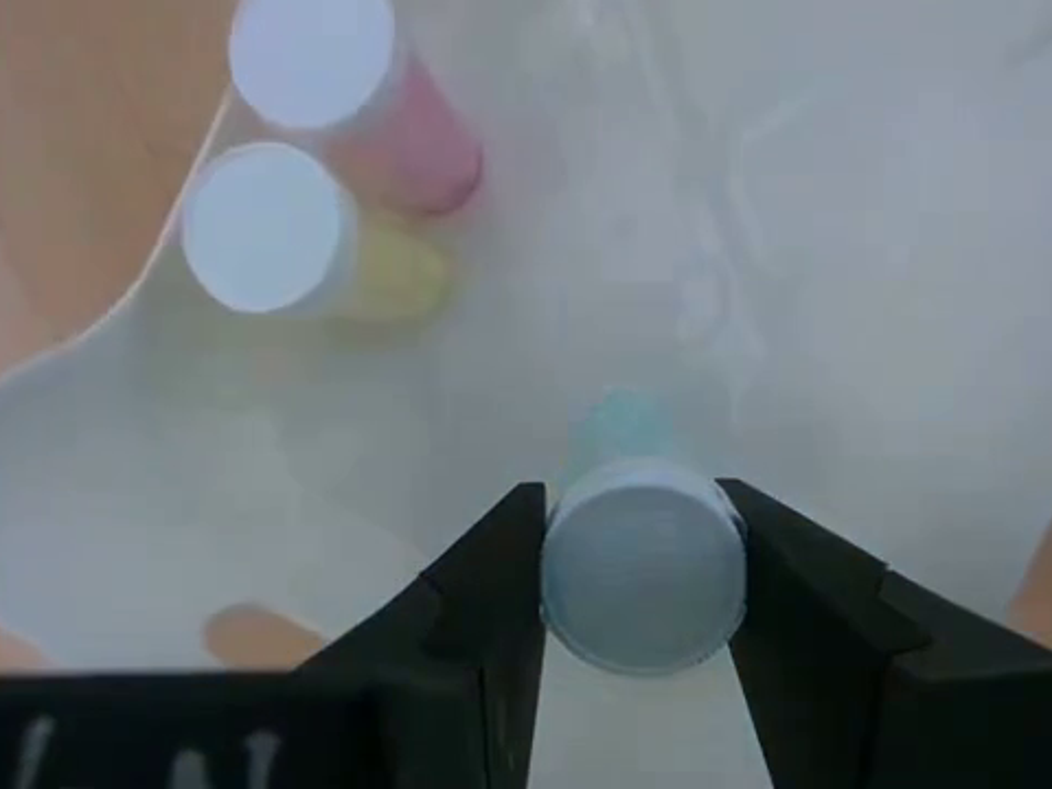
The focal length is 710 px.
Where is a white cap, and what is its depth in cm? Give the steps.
Pixel: (268, 207)
Opposite edges: (183, 229), (356, 229)
Apparent span = 356 - 183 = 173 px
Real span ≈ 2.7 cm
Distance from the camera = focal length * real span / apparent span = 710 * 2.7 / 173 = 11.1 cm
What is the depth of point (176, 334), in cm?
17.2
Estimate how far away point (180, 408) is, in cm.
17.2
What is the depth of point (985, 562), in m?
0.164
